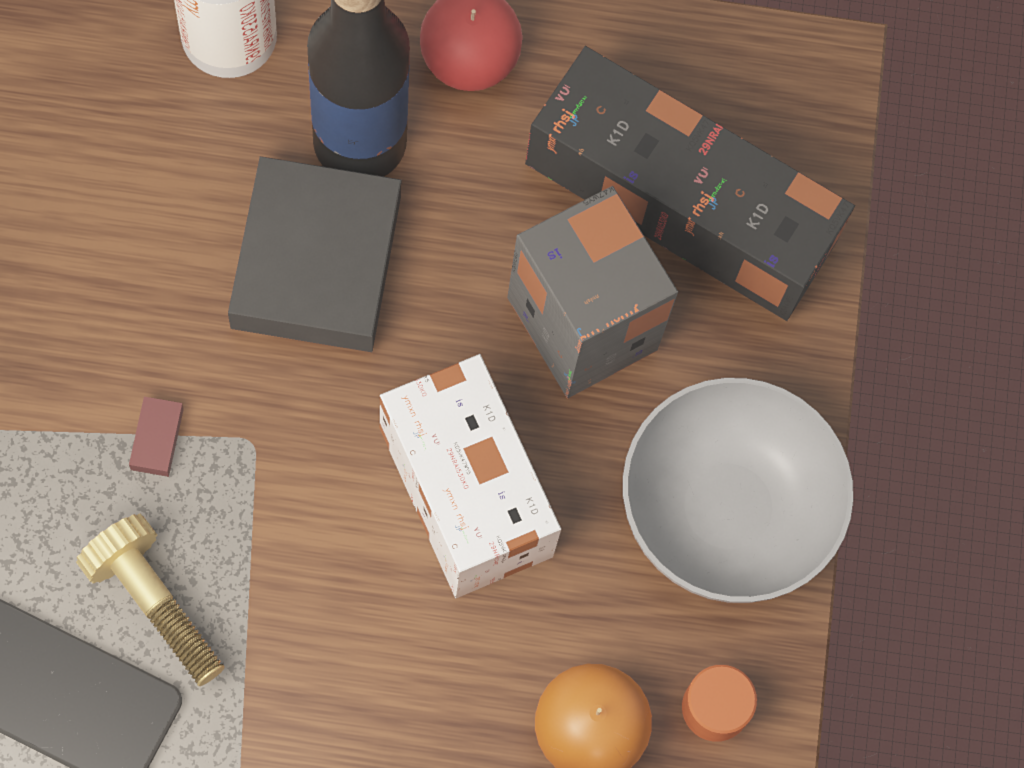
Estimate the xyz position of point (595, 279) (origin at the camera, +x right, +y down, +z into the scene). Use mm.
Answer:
(49, -61, 1432)

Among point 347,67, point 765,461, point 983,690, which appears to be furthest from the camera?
point 983,690

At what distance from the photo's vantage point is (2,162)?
1554 millimetres

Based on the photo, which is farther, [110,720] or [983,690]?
[983,690]

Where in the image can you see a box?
(468,476)

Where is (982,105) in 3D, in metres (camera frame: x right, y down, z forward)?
(0.452, -0.268, 2.367)

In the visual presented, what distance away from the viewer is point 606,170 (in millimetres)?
1506

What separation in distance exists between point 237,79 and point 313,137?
0.071 meters

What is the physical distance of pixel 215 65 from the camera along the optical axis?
5.131 feet

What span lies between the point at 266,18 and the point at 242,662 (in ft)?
1.310

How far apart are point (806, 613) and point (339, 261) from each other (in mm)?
357

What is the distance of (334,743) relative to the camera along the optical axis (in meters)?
1.456

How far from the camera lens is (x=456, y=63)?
60.60 inches

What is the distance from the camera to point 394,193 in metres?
1.528

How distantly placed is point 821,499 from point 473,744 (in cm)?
25.8

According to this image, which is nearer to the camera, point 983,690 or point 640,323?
point 640,323

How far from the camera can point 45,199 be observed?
5.081 feet

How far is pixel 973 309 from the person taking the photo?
2304 millimetres
